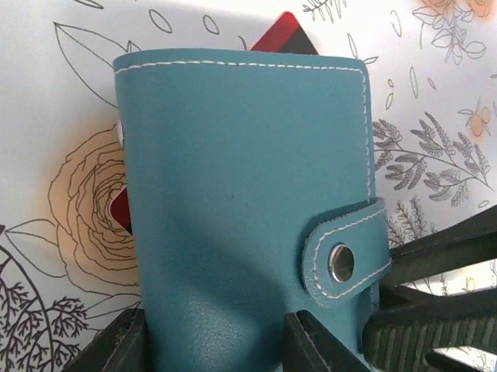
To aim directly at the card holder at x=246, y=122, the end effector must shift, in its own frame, up.
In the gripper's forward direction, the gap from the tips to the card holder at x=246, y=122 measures 12 mm.
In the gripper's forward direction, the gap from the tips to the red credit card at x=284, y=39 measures 62 mm.
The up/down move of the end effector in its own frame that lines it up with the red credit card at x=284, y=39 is 60 mm up.
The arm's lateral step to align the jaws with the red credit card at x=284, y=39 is 20 mm right.
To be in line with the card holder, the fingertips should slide 5 mm right.
